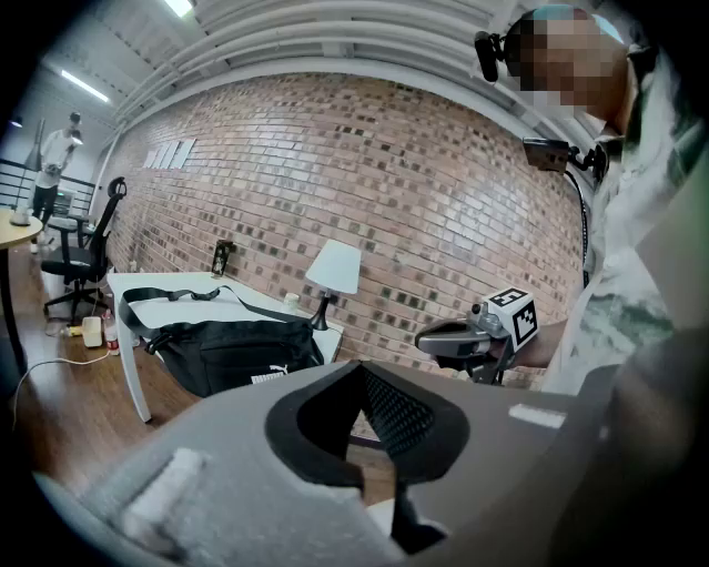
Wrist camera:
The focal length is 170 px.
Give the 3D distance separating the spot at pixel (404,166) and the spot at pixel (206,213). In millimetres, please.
~1245 millimetres
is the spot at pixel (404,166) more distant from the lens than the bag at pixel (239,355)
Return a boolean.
True
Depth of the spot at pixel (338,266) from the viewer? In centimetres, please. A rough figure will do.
~61 centimetres
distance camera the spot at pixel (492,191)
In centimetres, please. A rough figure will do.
~72 centimetres
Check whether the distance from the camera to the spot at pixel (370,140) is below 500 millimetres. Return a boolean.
False
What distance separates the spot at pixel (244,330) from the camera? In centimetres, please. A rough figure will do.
~36 centimetres
